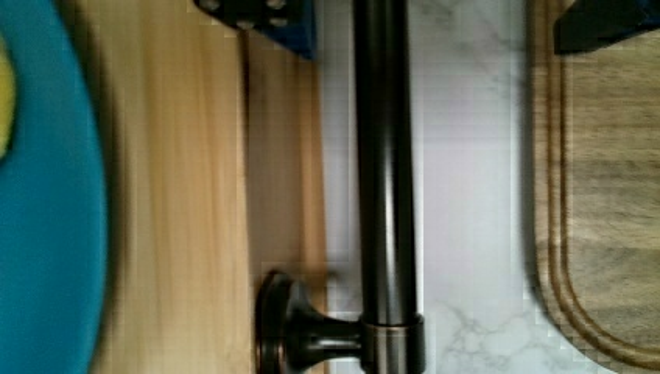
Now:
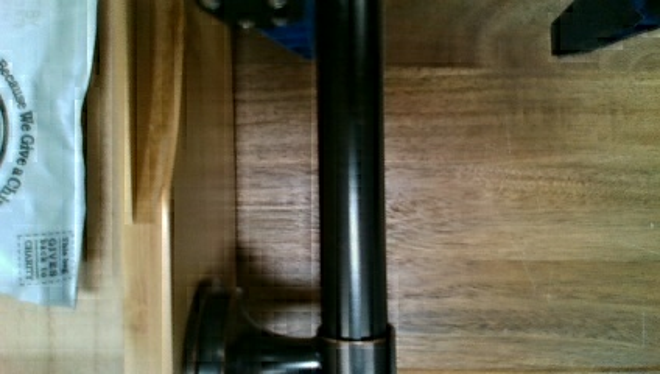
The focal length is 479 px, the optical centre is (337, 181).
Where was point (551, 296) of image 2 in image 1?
out of view
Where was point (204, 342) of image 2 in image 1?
moved
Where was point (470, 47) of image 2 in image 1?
out of view
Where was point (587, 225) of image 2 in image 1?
out of view
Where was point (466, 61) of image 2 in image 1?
out of view
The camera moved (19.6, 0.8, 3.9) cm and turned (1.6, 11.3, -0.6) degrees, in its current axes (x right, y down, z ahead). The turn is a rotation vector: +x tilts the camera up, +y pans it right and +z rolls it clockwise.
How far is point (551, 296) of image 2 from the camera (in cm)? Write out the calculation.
Match in image 1: out of view, so can't triangulate
Depth by eye ≈ 22.1 cm
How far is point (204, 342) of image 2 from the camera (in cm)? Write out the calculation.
Match in image 1: it moved, so can't triangulate
Depth by eye ≈ 15.1 cm
